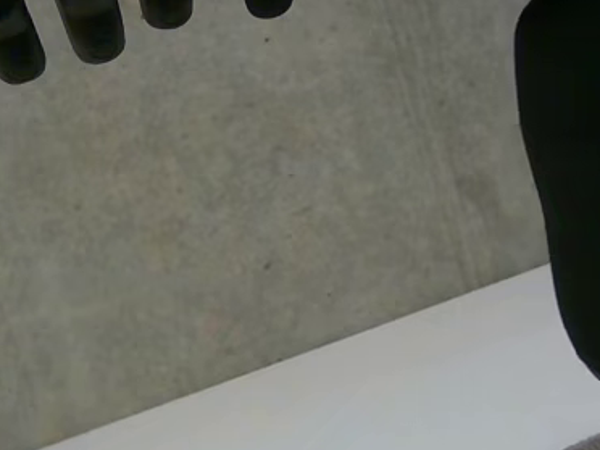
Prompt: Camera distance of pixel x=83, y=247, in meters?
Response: 0.628 m

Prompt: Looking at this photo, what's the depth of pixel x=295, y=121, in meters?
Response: 0.650 m

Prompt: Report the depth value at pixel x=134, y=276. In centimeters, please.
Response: 63.6 cm

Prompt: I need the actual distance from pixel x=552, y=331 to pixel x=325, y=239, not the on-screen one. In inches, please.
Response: 9.6 in

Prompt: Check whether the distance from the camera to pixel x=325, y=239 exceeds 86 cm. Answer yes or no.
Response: no

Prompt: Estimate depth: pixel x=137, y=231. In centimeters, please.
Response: 63.4 cm

